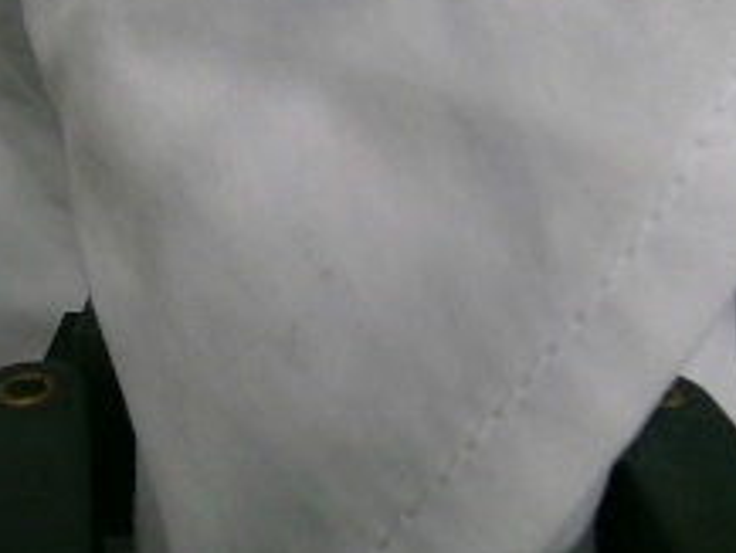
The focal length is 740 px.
| distance from camera to the white garment @ (381, 174) | 6.0 cm. |
| depth reading for the surface at (273, 100) | 6.2 cm. |
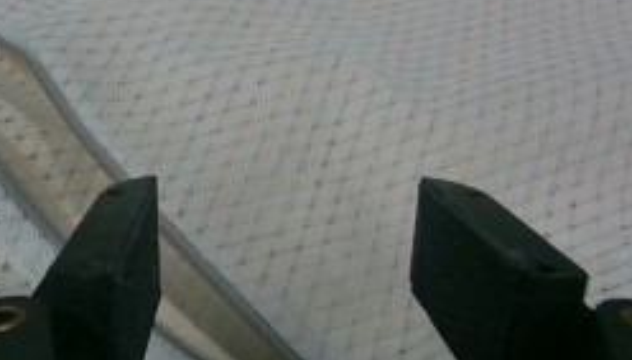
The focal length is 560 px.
| distance from camera to the zipper tape @ (82, 131) | 14.1 cm. |
| depth reading for the surface at (42, 192) | 13.9 cm. |
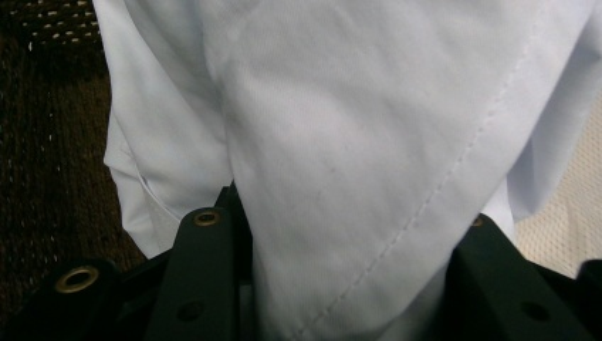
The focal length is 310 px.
| distance from camera to the surface at (489, 270) | 6.0 cm. |
| depth reading for the surface at (135, 303) | 6.6 cm. |
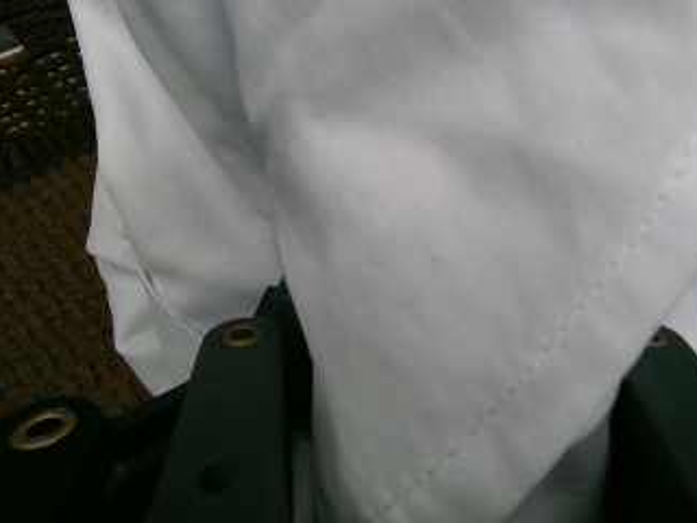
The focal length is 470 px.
| distance from camera to the surface at (18, 195) | 34.8 cm. |
| depth reading for the fabric @ (471, 219) | 5.9 cm. |
